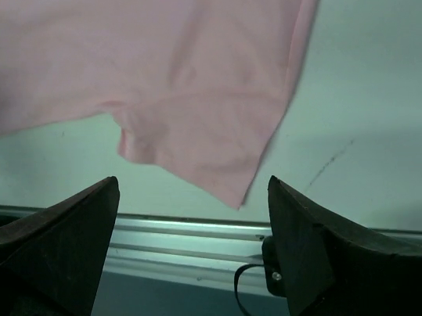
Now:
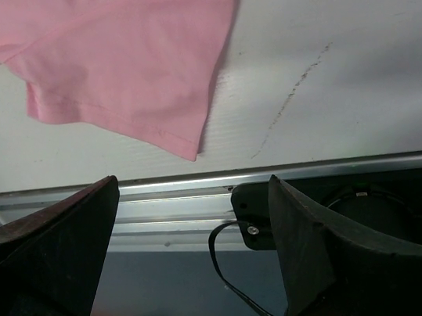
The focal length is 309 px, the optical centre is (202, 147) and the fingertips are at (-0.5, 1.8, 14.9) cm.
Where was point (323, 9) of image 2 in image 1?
[351, 115]
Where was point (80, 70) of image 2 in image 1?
[165, 127]
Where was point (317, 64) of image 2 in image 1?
[343, 152]
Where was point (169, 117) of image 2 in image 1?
[224, 172]
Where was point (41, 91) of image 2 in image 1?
[133, 138]
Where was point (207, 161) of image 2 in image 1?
[247, 212]
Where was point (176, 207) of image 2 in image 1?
[213, 247]
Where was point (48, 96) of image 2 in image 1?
[137, 142]
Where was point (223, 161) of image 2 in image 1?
[260, 214]
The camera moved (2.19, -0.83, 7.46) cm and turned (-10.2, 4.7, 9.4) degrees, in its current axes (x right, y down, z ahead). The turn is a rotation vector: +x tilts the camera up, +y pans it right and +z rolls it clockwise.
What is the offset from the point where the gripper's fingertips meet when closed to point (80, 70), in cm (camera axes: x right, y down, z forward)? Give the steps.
Match in image 1: (165, 127)
Lens distortion: small
Without the rotation = (165, 127) rotated by (10.2, -4.7, -9.4) degrees = (130, 79)
Parallax in x = 130 - 80 = 50 px
Pixels from centre = 130 - 202 = -72 px
Depth = (focal length × move right - pixels from centre × move ahead) / parallax = (309 × 2.19 - (-72) × 7.46) / 50 = (676.71 - (-537.12)) / 50 = 1213.83 / 50 = 24.3 cm
Right of the camera ≈ -9.7 cm
Down from the camera ≈ -6.1 cm
Offset = (right, down, depth) - fingertips = (-9.7, -6.1, 24.3) - (-0.5, 1.8, 14.9) = (-9.2, -7.9, 9.4) cm
If I closed now, would that point be between the fingertips? no
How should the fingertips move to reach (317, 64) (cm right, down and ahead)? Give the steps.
Match in image 1: (343, 152)
Lens distortion: small
Without the rotation = (343, 152) rotated by (10.2, -4.7, -9.4) degrees = (310, 77)
Parallax in y = 77 - 64 = 13 px
Pixels from centre = 77 - 147 = -70 px
Depth = (focal length × move down - pixels from centre × move ahead) / parallax = (309 × (-0.83) - (-70) × 7.46) / 13 = (-256.47 - (-522.2)) / 13 = 265.73 / 13 = 20.4 cm
Right of the camera = (x - centre x) × depth / focal length = (317 - 202) × 20.4 / 309 = 7.6 cm
Down from the camera = (y - centre y) × depth / focal length = (64 - 147) × 20.4 / 309 = -5.5 cm
Offset = (right, down, depth) - fingertips = (7.6, -5.5, 20.4) - (-0.5, 1.8, 14.9) = (8.1, -7.3, 5.5) cm
If I closed now, would that point be between the fingertips? no
